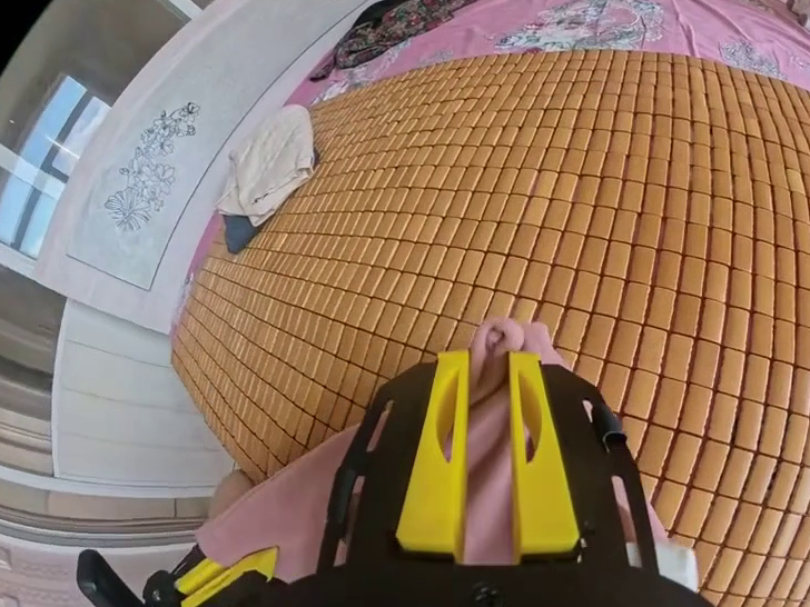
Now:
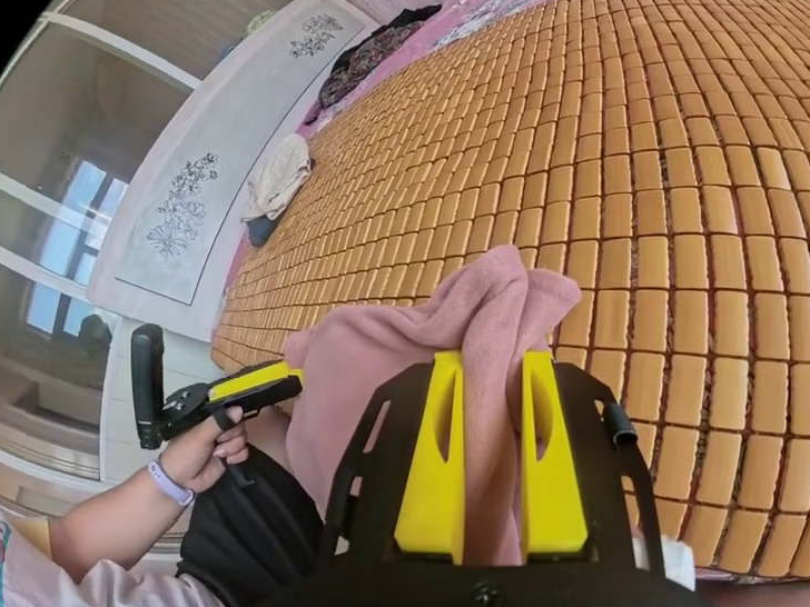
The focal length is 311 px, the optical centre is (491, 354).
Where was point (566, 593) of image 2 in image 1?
on the gripper
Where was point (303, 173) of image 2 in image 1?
[302, 175]
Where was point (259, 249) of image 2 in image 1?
[236, 255]
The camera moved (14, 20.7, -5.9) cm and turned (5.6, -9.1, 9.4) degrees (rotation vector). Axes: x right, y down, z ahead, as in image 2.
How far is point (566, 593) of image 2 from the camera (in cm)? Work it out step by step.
Same point in image 1: it moves with the camera, so can't triangulate
Estimated depth ≈ 4.4 cm
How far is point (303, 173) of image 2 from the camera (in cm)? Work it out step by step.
Same point in image 1: (302, 175)
Lens distortion: too large to triangulate
Estimated depth ≈ 59.9 cm
